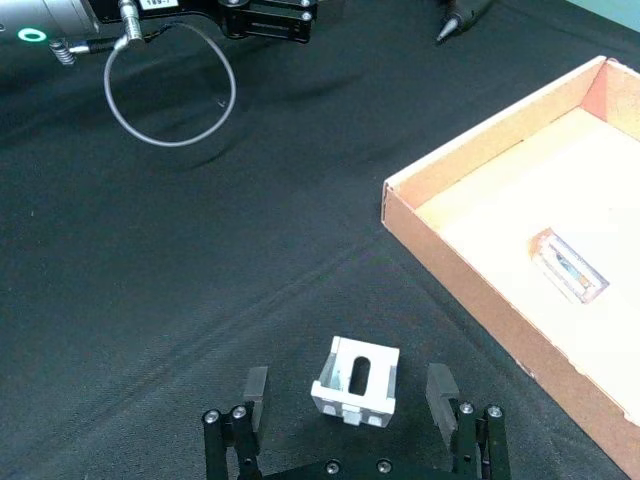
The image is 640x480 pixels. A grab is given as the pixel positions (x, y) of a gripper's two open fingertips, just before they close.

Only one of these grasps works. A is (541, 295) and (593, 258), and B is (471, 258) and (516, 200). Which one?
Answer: A

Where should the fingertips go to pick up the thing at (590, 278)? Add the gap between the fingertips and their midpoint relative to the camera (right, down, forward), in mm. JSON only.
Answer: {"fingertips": [[523, 213], [606, 331]], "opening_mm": 82, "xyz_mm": [141, 15, 228]}

